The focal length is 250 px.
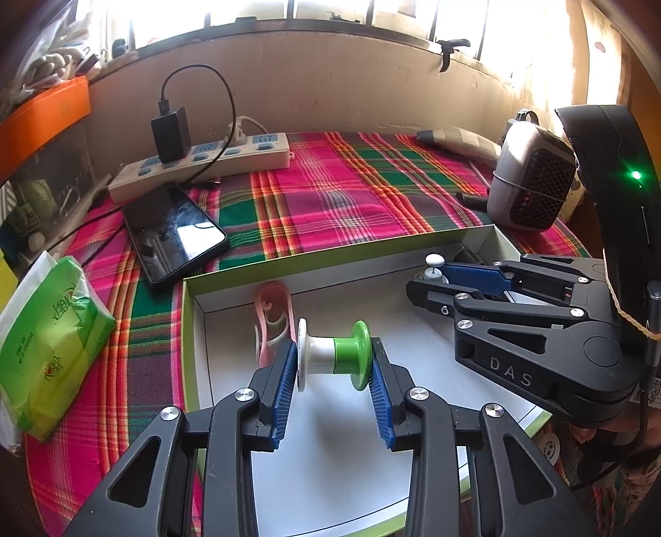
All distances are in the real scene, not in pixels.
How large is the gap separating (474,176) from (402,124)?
0.667 ft

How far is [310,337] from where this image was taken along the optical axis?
0.108 meters

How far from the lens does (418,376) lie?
13.8 cm

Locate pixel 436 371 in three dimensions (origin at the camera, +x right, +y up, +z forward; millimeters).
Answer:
(65, -56, 140)

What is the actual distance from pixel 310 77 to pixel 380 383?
0.464 meters

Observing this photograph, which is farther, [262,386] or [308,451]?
[308,451]

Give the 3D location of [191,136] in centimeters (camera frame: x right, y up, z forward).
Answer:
(-24.4, 25.4, 34.6)

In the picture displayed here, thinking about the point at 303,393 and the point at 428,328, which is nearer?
the point at 303,393

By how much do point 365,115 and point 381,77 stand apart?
0.282 ft

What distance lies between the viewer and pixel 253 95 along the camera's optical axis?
13.17 inches

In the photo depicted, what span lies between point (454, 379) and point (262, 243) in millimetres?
172

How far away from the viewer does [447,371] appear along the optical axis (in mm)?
140

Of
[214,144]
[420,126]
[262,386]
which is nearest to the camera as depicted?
[262,386]

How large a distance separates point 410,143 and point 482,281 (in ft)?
1.201

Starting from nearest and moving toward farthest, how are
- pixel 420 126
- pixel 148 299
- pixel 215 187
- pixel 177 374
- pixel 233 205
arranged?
pixel 177 374
pixel 148 299
pixel 233 205
pixel 215 187
pixel 420 126

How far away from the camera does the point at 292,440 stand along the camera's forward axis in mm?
111

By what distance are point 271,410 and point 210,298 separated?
96mm

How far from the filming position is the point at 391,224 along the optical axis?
22.9 cm

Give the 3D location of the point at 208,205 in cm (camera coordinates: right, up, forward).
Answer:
(-12.5, 7.7, 23.3)

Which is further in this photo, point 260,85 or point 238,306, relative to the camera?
point 260,85

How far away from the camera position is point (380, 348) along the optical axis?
0.107 metres

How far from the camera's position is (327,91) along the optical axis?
14.29 inches

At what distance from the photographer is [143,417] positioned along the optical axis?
0.345ft
